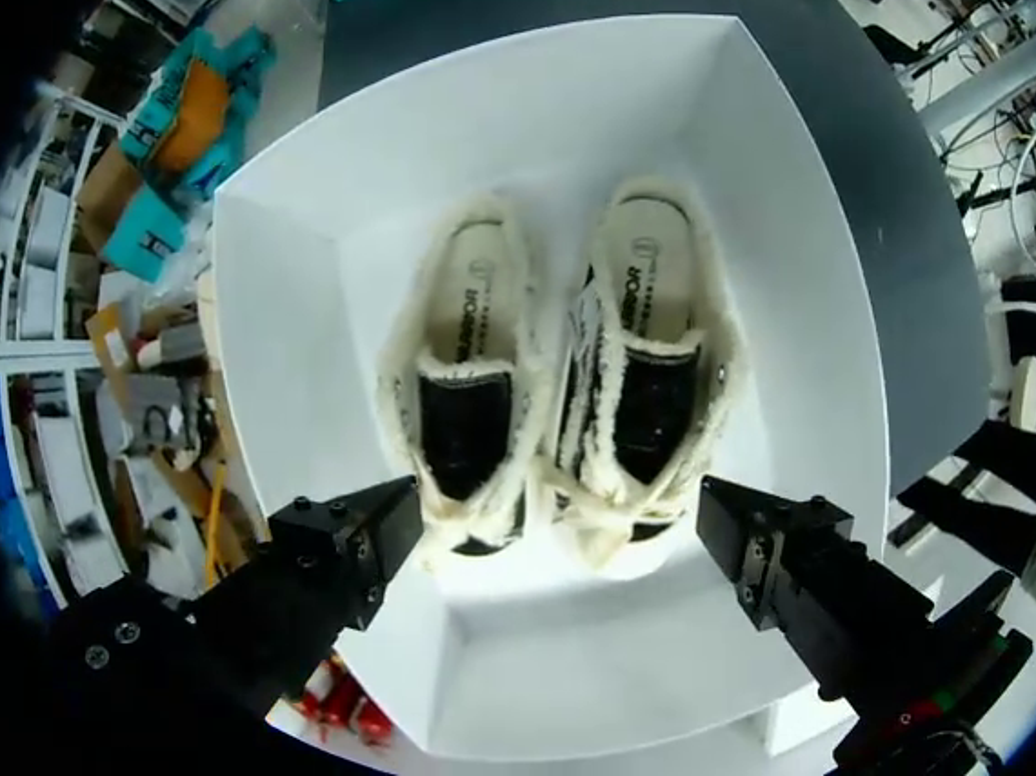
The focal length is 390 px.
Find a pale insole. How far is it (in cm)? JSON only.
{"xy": [471, 304], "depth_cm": 24.0}
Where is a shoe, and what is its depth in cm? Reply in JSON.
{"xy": [464, 389], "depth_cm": 18.7}
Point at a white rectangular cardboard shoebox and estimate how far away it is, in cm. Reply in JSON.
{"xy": [517, 658], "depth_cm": 23.4}
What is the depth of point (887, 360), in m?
0.258
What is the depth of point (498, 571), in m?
0.267
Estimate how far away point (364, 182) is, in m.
0.204
